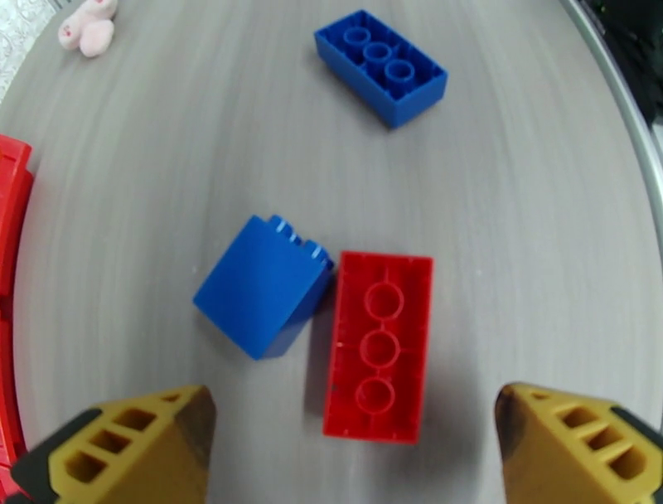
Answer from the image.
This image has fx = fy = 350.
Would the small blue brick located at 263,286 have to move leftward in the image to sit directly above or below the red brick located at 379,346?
no
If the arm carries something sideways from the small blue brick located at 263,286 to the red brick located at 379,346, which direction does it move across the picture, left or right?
right
